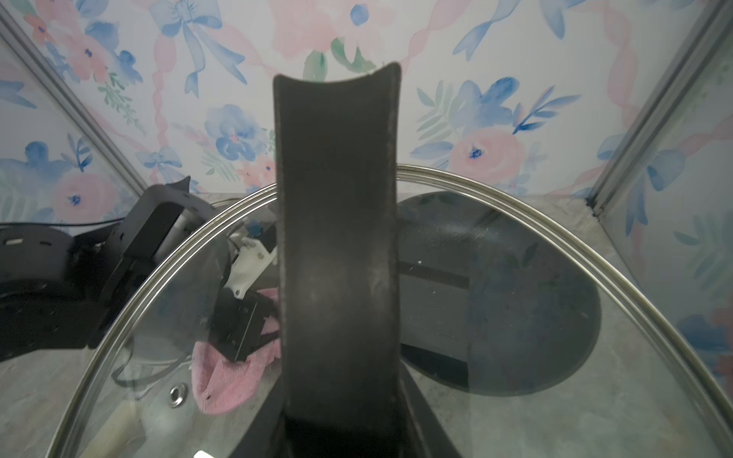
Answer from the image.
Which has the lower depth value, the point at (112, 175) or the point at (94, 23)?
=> the point at (94, 23)
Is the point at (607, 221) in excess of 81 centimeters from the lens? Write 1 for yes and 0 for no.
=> 0
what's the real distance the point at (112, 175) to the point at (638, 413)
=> ~118.5 centimeters
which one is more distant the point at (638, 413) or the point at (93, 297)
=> The farther one is the point at (638, 413).
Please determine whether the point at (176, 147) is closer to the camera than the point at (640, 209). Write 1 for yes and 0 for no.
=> 0
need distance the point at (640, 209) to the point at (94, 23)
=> Roughly 107.7 centimeters in a straight line.
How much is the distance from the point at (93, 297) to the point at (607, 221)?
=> The distance is about 81.1 centimeters.
